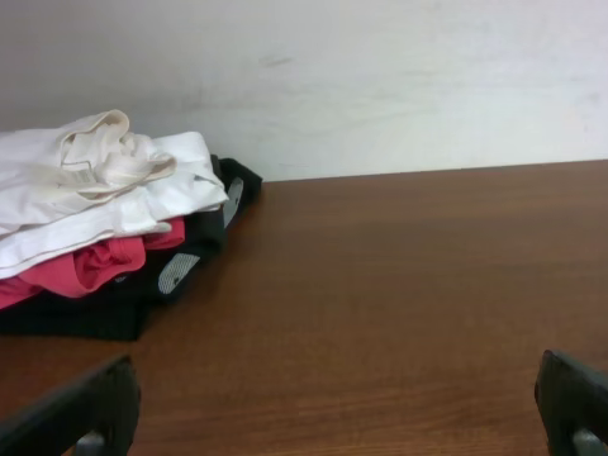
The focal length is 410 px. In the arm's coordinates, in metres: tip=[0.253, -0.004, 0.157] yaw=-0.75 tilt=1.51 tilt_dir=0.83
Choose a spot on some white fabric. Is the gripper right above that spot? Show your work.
White fabric: at (189, 191)
Where the gripper would land: below the image
Error right in the image ~ -0.147 m
Error up in the image ~ 0.287 m
Image right, in the arm's axes = (cos(yaw), sin(yaw)) = (cos(-0.75), sin(-0.75)) = (0.732, -0.682)
Image up, in the arm's axes = (-sin(yaw), cos(yaw)) = (0.682, 0.732)
Move = error right * image right + error up * image up = -0.147 * (0.732, -0.682) + 0.287 * (0.682, 0.732) = (0.088, 0.310) m
New position = tip + move = (0.253, -0.004) + (0.088, 0.310) = (0.341, 0.306) m
Distance to move = sqrt(0.088**2 + 0.310**2) = 0.322 m
Lined up (within 0.02 m)? 0.322 >= 0.02, so no
